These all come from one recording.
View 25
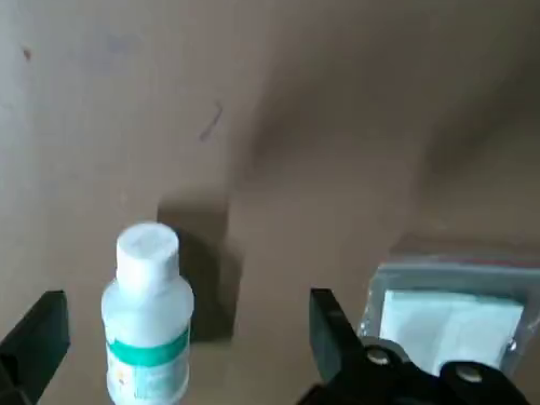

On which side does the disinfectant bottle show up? left
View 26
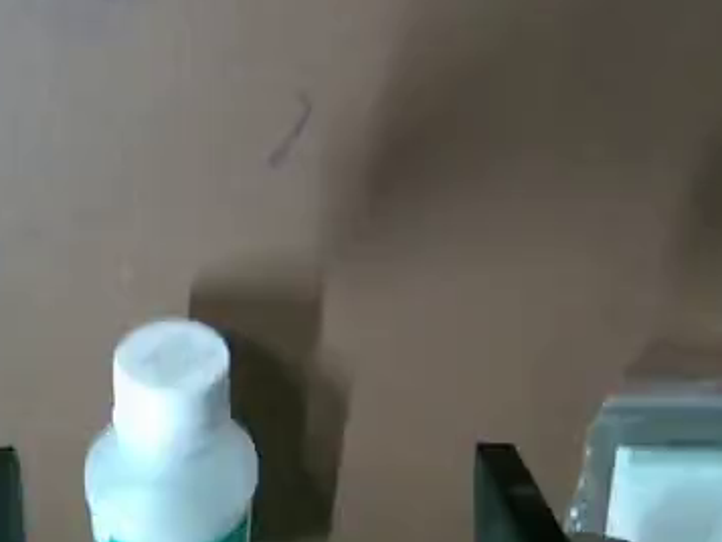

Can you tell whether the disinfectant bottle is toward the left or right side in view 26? left
